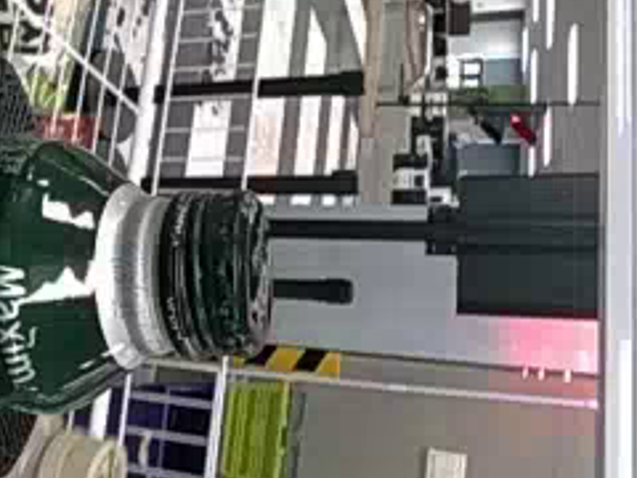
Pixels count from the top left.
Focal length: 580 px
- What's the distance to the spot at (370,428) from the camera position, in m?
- 1.957 meters
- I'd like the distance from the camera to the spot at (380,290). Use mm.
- 2067 millimeters
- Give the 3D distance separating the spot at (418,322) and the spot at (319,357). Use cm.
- 36.4 centimeters
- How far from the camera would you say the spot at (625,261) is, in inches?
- 14.7 inches
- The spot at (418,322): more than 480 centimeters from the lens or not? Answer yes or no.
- No
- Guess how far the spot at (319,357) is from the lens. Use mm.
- 2063 millimeters
